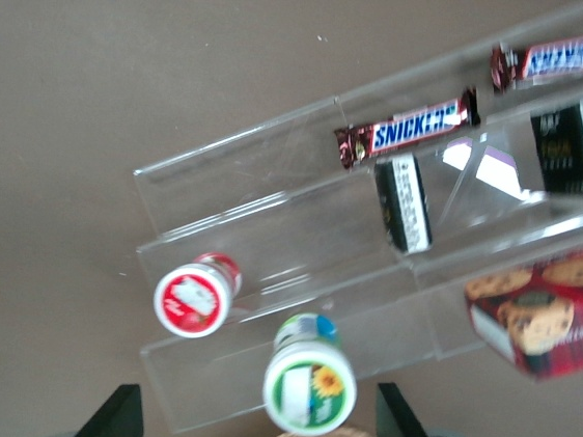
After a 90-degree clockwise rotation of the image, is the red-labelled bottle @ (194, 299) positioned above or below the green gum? Above.
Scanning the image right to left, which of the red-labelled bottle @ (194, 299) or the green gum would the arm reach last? The red-labelled bottle.
